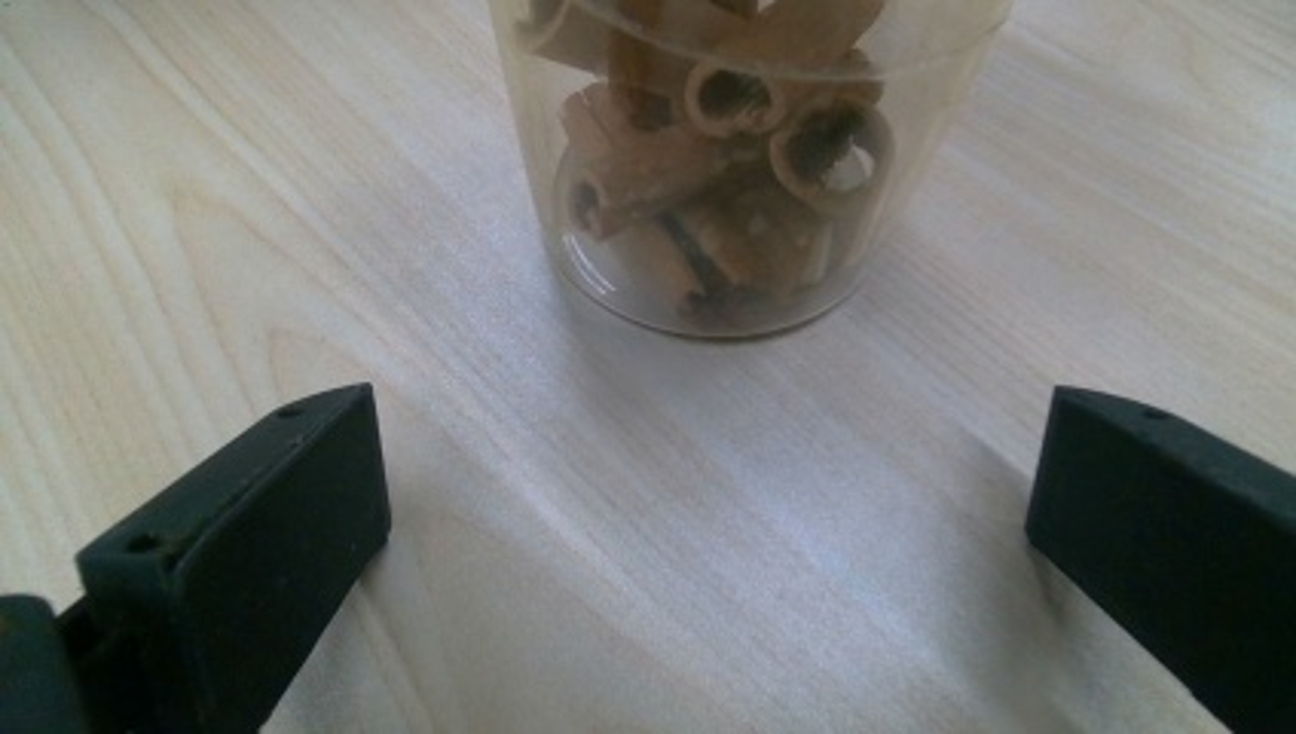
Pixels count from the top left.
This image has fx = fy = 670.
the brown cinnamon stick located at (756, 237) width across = 15 millimetres
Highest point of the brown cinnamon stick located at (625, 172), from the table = 39 millimetres
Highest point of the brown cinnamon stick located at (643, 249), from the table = 21 millimetres
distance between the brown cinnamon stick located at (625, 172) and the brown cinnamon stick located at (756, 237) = 20 millimetres
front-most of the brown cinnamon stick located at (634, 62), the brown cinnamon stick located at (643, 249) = the brown cinnamon stick located at (634, 62)
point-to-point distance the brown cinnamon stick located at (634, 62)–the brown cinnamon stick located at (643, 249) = 30 millimetres
